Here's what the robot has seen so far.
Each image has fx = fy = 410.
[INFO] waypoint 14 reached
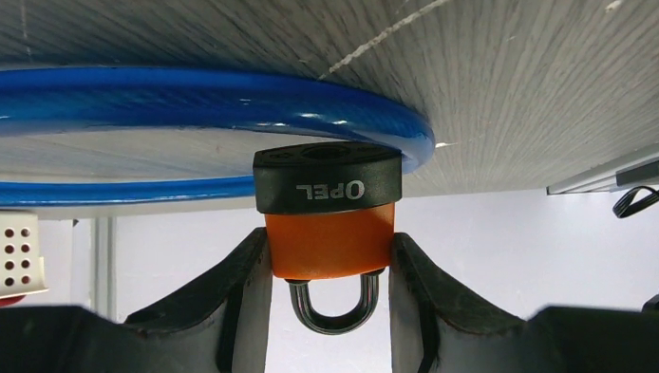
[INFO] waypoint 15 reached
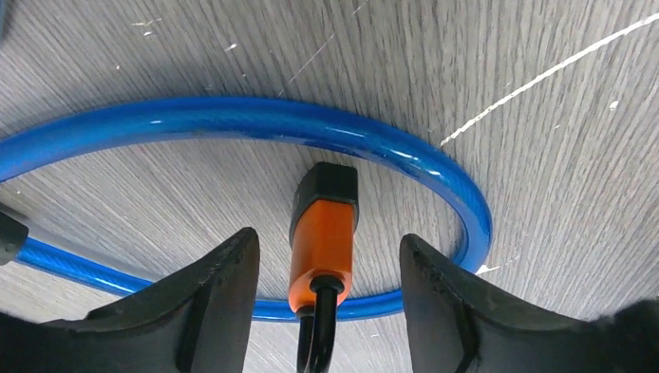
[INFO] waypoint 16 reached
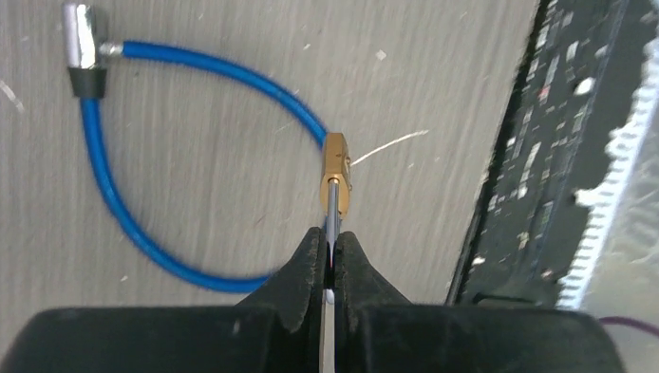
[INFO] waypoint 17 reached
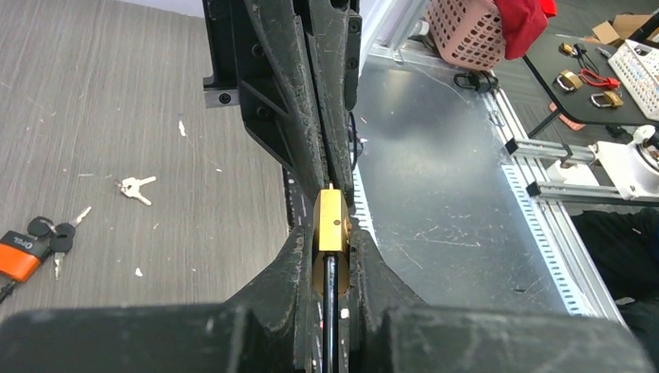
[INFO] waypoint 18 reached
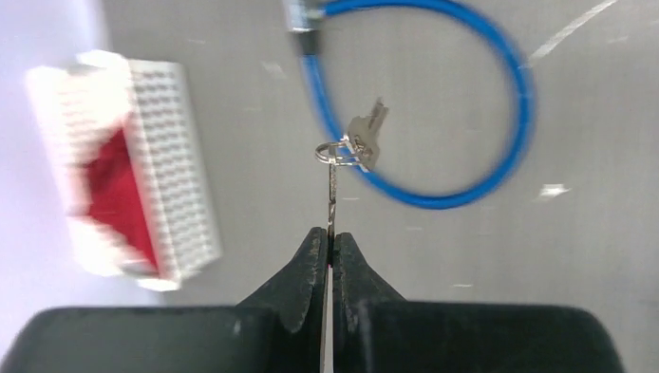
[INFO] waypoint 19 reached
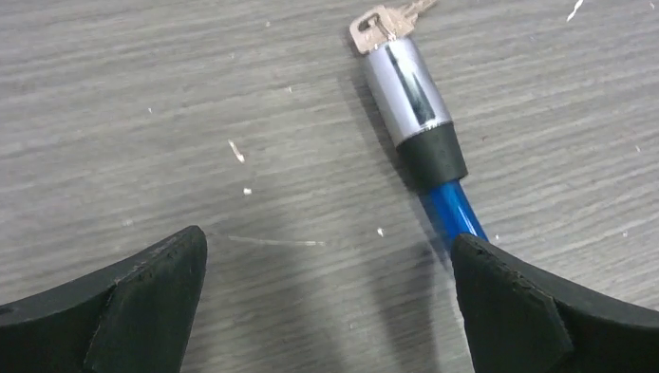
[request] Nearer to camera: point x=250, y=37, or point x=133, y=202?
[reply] point x=133, y=202
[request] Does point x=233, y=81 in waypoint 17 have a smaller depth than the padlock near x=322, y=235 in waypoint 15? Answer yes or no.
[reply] no
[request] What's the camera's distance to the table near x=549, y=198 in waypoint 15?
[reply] around 0.160 m
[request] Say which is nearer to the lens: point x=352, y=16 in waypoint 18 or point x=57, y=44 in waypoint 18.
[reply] point x=352, y=16 in waypoint 18
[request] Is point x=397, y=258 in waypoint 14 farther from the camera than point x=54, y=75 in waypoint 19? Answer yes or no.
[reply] no
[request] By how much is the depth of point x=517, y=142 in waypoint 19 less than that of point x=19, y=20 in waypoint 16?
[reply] 0.099 m
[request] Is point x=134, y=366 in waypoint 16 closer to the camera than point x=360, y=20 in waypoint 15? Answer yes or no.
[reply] yes
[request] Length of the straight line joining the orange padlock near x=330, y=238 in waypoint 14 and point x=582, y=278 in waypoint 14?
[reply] around 0.518 m
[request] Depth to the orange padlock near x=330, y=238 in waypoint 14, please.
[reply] around 0.124 m
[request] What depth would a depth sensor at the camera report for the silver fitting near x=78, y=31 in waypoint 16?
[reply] around 0.267 m
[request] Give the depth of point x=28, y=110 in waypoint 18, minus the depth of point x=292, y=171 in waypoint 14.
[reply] 0.442 m
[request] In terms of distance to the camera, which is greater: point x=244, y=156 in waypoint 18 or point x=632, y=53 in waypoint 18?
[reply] point x=244, y=156 in waypoint 18
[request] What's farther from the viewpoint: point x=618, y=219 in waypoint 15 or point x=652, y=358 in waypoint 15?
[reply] point x=618, y=219 in waypoint 15
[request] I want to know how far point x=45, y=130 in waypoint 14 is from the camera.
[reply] around 0.081 m
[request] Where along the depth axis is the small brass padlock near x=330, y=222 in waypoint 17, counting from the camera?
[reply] around 0.131 m
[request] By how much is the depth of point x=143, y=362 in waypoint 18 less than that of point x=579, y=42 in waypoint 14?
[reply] 0.048 m
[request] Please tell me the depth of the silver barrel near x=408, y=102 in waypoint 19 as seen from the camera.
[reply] around 0.158 m
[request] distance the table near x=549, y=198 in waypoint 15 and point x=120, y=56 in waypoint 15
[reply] around 0.158 m
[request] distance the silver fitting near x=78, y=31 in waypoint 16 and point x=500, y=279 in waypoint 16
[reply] around 0.396 m
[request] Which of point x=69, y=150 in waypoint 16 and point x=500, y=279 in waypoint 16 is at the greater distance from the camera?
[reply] point x=500, y=279 in waypoint 16
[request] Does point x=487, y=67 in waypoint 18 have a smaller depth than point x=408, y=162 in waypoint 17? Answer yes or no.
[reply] yes
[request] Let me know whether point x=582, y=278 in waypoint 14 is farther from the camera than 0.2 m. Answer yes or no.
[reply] yes
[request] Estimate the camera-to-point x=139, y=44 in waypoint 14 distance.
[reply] around 0.073 m
